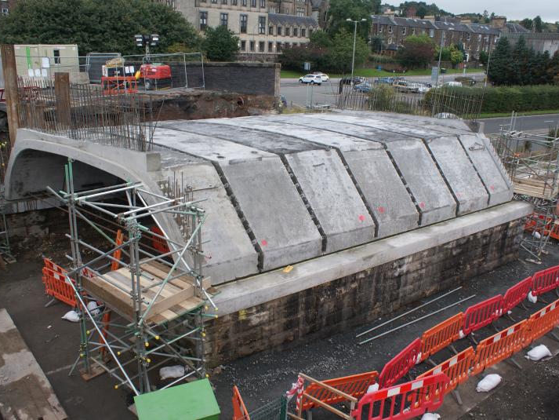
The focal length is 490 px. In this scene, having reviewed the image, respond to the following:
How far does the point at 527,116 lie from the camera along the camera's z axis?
47.3 m

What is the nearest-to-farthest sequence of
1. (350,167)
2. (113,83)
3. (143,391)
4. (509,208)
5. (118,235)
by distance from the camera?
(143,391) < (118,235) < (350,167) < (509,208) < (113,83)

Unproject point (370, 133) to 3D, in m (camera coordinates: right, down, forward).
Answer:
(2.88, -2.41, 15.40)

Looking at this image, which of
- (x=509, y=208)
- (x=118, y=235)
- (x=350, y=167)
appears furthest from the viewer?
(x=509, y=208)

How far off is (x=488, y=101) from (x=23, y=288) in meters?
44.4

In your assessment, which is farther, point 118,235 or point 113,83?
point 113,83

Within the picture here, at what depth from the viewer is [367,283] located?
1132 cm

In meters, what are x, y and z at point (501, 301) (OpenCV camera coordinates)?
(5.40, 2.23, 11.83)

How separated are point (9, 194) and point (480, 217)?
13.8 metres

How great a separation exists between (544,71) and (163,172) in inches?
2504

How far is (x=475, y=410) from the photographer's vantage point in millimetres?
8812

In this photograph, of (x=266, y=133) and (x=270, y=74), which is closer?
(x=266, y=133)

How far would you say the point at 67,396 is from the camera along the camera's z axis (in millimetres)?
8665

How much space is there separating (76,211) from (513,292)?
1028 centimetres

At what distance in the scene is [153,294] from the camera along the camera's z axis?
8.09 m

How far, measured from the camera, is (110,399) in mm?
8624

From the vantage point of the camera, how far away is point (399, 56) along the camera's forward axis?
79.9 m

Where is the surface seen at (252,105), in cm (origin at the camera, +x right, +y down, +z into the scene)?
(-151, -574, 2679)

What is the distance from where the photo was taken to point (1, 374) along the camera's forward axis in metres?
9.13

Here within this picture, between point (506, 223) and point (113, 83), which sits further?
point (113, 83)

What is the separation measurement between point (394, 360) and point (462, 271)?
235 inches

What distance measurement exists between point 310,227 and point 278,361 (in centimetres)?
304

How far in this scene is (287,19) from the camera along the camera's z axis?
74810mm
